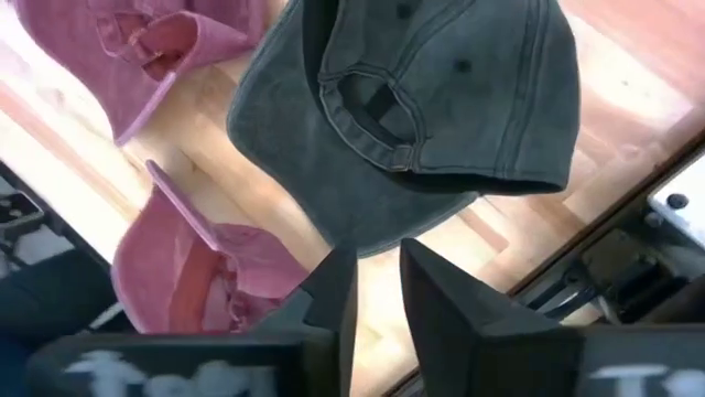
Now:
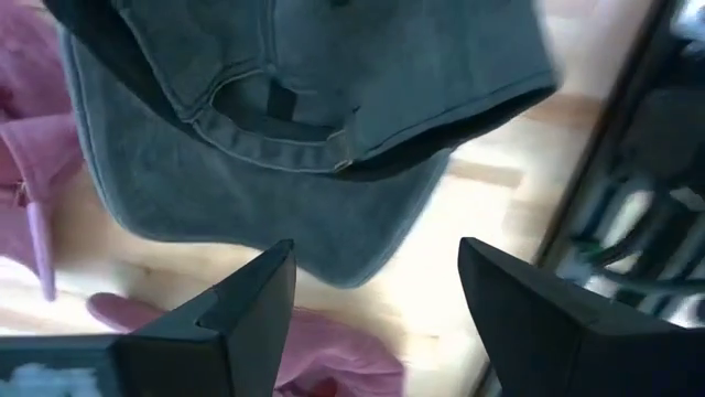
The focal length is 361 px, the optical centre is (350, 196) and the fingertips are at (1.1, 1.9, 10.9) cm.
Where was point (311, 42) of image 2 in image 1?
[424, 79]
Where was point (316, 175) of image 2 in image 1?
[373, 167]
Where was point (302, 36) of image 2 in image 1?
[421, 73]
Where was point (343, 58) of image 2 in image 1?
[438, 101]
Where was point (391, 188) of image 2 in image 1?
[421, 201]
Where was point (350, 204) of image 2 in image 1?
[385, 199]
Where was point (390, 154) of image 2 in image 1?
[436, 178]
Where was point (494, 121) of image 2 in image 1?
[513, 190]
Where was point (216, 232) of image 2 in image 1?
[274, 167]
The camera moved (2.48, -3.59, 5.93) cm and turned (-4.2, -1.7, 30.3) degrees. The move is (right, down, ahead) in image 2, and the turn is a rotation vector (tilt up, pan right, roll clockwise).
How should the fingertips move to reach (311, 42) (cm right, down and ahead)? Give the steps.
Same point in image 1: (424, 79)
Lens distortion: small
With the camera's turn undone = (424, 79) rotated by (4.2, 1.7, -30.3) degrees = (358, 24)
Shift in x = 358 − 311 = 47 px
Pixels from centre = 358 − 350 = 8 px
Depth = (focal length × move right − pixels from centre × move ahead) / shift = (361 × 2.48 − 8 × 5.93) / 47 = (895.28 − 47.44) / 47 = 847.84 / 47 = 18.0 cm
Right of the camera = (x − centre x) × depth / focal length = (311 − 350) × 18.0 / 361 = -1.9 cm
Down from the camera = (y − centre y) × depth / focal length = (42 − 196) × 18.0 / 361 = -7.7 cm
Offset = (right, down, depth) − fingertips = (-1.9, -7.7, 18.0) − (1.1, 1.9, 10.9) = (-3.0, -9.6, 7.1) cm
If I closed now, would that point be between the fingertips? no
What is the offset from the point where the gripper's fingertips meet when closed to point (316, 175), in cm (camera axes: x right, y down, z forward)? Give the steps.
Same point in image 1: (373, 167)
Lens distortion: small
With the camera's turn undone = (373, 167) rotated by (4.2, 1.7, -30.3) degrees = (359, 131)
Shift in y = 131 − 175 = -44 px
Pixels from centre = 131 − 196 = -65 px
Depth = (focal length × move down − pixels from centre × move ahead) / shift = (361 × (-3.59) − (-65) × 5.93) / (-44) = (-1295.99 − (-385.45)) / (-44) = -910.54 / (-44) = 20.7 cm
Right of the camera = (x − centre x) × depth / focal length = (316 − 350) × 20.7 / 361 = -1.9 cm
Down from the camera = (y − centre y) × depth / focal length = (175 − 196) × 20.7 / 361 = -1.2 cm
Offset = (right, down, depth) − fingertips = (-1.9, -1.2, 20.7) − (1.1, 1.9, 10.9) = (-3.0, -3.1, 9.8) cm
If I closed now, would that point be between the fingertips? no
